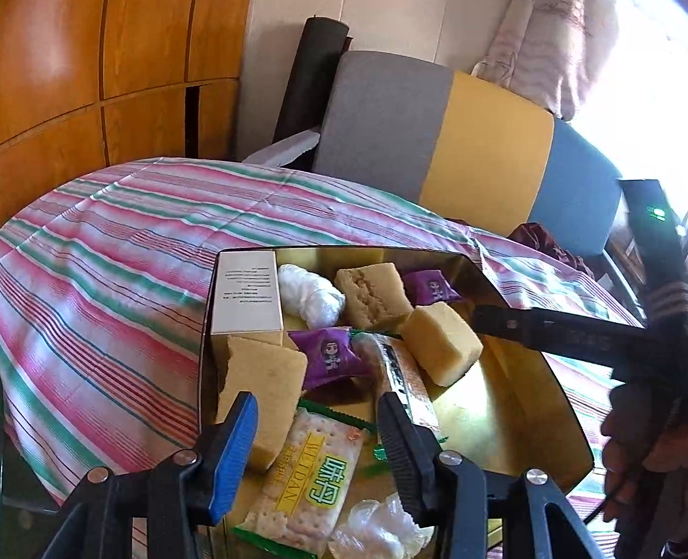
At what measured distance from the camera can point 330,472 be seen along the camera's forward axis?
160mm

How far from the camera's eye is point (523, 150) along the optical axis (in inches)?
32.88

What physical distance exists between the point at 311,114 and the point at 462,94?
53.6 centimetres

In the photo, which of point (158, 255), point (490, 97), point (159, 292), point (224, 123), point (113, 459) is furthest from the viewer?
point (224, 123)

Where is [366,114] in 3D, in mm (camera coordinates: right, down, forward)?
(84, -557, 925)

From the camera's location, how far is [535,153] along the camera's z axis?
32.57 inches

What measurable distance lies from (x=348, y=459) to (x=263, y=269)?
0.536ft

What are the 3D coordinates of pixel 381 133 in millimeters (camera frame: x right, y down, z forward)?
(130, -489, 937)

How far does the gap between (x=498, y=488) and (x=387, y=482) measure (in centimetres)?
14.7

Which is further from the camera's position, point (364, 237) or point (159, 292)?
point (364, 237)

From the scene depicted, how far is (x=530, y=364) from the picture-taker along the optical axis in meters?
0.245

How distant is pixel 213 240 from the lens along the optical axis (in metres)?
0.367

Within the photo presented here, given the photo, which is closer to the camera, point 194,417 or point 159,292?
point 194,417

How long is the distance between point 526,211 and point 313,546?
108.8 cm

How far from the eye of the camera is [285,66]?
1.109m

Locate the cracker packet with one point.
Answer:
(303, 488)

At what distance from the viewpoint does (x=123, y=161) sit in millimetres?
720

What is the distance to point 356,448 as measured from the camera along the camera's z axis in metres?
0.179
